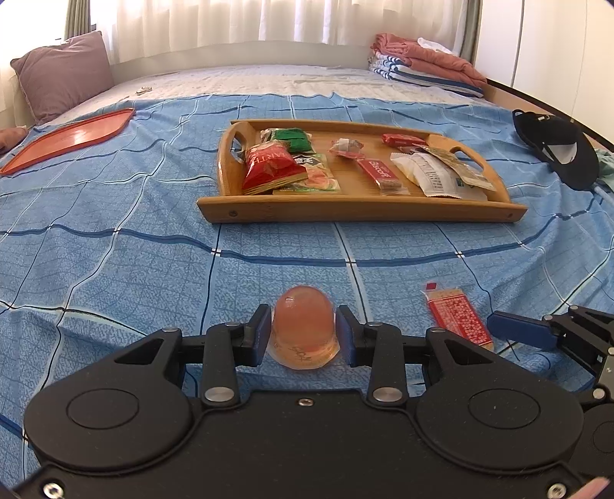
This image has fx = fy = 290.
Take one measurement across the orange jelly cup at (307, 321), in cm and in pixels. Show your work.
Physical span: about 4.4 cm
Opposite edges: (300, 370), (313, 287)
Apparent span = sqrt((313 - 300)^2 + (370 - 287)^2) = 84 px
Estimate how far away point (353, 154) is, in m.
0.34
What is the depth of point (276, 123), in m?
0.43
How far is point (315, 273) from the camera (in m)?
0.21
